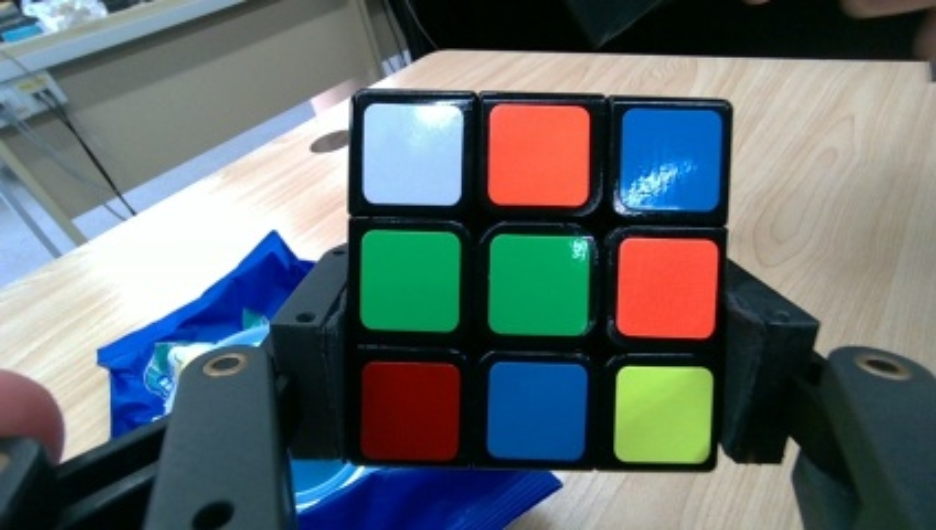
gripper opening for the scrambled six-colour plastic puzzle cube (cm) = 6.2
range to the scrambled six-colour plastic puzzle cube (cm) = 7.9
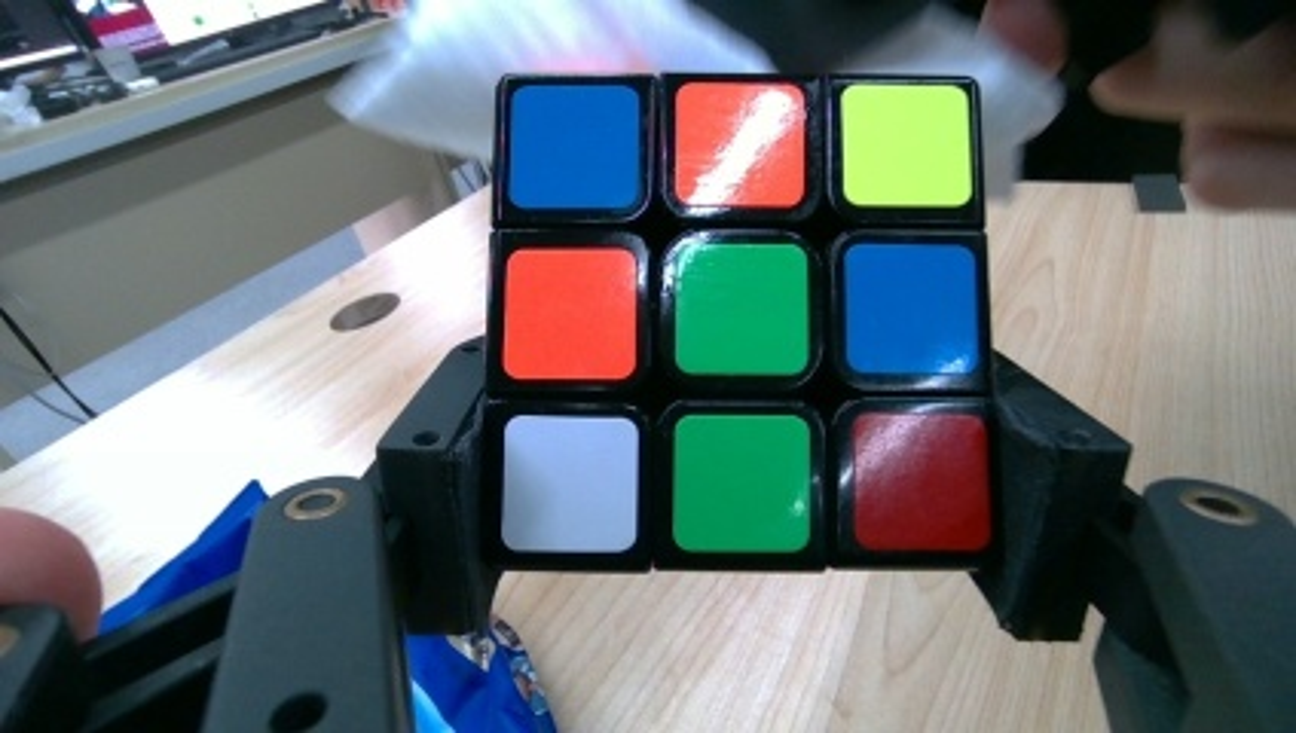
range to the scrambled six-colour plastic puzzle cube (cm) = 8.0
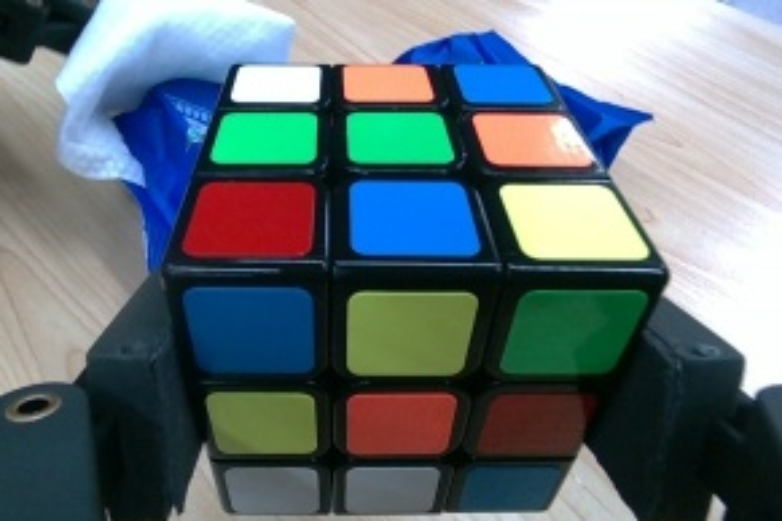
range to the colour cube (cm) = 6.8
